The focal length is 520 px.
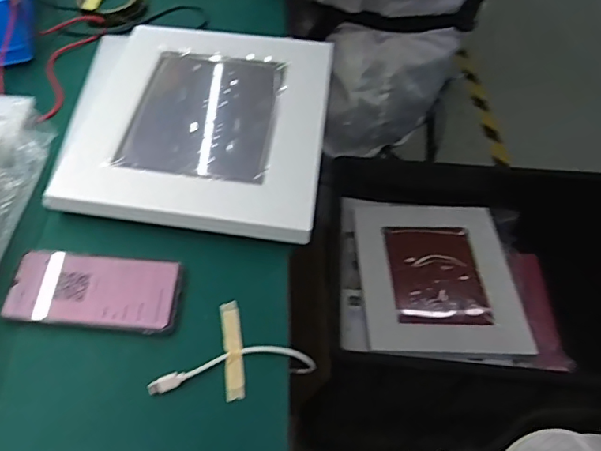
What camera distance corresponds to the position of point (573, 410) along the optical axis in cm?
86.9

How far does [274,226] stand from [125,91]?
0.26 metres

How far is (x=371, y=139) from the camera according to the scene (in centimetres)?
102.8

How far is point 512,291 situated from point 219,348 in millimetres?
666

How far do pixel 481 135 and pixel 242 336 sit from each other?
5.481 ft

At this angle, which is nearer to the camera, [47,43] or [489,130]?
[47,43]

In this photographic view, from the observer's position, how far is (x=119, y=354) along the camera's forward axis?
399 mm

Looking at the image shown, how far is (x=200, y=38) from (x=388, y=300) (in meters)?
0.53

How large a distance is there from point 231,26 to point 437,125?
711 millimetres

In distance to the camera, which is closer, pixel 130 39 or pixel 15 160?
pixel 15 160

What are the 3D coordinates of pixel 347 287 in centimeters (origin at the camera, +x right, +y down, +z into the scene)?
(7.7, 10.8, 92.8)

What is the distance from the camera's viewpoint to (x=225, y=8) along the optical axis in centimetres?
73.9

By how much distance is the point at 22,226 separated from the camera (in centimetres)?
45.9

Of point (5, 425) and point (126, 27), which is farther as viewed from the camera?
point (126, 27)

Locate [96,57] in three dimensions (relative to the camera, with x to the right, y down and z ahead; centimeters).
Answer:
(-25.8, -21.3, 63.3)

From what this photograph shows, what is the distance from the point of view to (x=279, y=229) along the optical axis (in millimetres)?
470

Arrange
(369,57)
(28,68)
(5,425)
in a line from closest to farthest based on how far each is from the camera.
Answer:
(5,425) → (28,68) → (369,57)

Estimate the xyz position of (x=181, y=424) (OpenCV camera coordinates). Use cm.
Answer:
(-8.9, 14.8, 37.4)

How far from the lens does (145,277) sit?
17.25 inches

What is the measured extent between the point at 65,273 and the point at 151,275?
0.08 m

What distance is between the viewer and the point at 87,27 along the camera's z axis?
68.8 centimetres

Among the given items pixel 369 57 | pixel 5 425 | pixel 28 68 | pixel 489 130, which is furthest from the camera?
pixel 489 130

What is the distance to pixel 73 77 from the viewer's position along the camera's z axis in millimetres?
617
